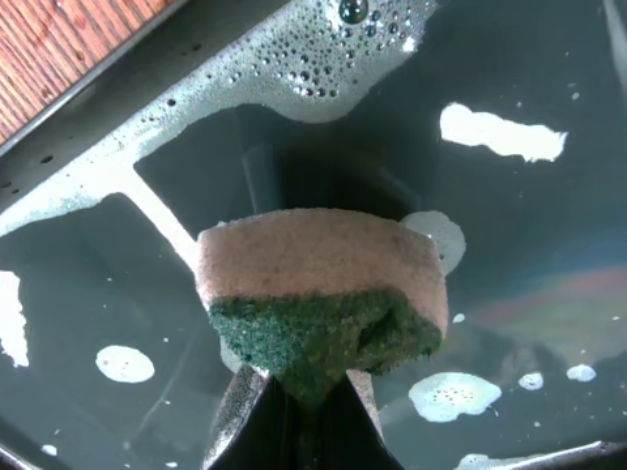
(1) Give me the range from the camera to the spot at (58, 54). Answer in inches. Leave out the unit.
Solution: 4.0
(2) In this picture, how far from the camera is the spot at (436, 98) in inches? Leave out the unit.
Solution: 3.7
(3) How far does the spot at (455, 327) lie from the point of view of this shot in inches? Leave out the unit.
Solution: 4.9
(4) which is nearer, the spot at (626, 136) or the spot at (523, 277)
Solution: spot at (626, 136)
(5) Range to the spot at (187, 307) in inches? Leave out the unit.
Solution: 5.1
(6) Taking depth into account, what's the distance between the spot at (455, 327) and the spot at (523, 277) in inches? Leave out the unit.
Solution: 0.9
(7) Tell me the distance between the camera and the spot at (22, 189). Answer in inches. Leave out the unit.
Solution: 4.3
